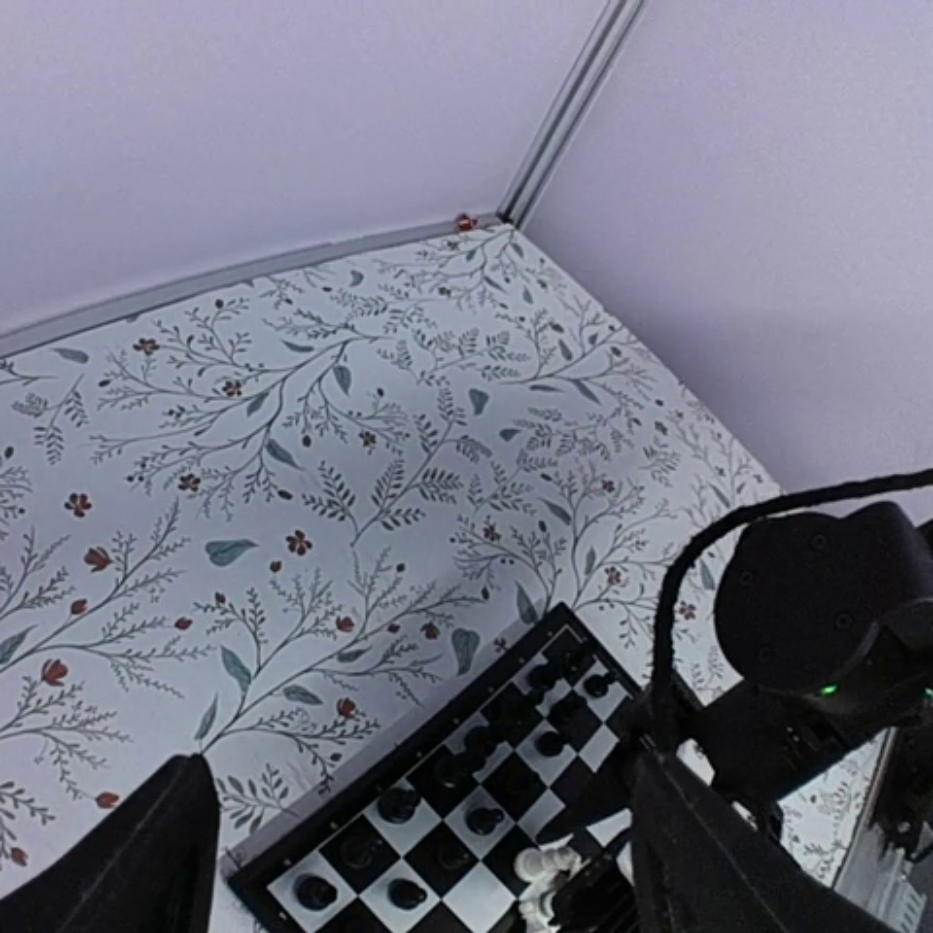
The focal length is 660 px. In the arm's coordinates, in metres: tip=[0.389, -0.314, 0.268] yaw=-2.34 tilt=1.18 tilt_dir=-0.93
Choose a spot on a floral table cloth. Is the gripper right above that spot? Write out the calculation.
Floral table cloth: at (222, 523)
Where the gripper would land: (238, 874)
Error right in the image: about -0.035 m
Error up in the image: about 0.207 m
Image right, in the arm's axes = (cos(yaw), sin(yaw)) = (cos(-2.34), sin(-2.34)) = (-0.696, -0.718)
Image up, in the arm's axes = (-sin(yaw), cos(yaw)) = (0.718, -0.696)
Move = error right * image right + error up * image up = -0.035 * (-0.696, -0.718) + 0.207 * (0.718, -0.696) = (0.173, -0.119) m
Target = tip + move = (0.389, -0.314) + (0.173, -0.119) = (0.562, -0.433) m
Distance to move = sqrt(0.173^2 + (-0.119)^2) = 0.210 m
Lined up (within 0.02 m)? 0.210 >= 0.02, so no
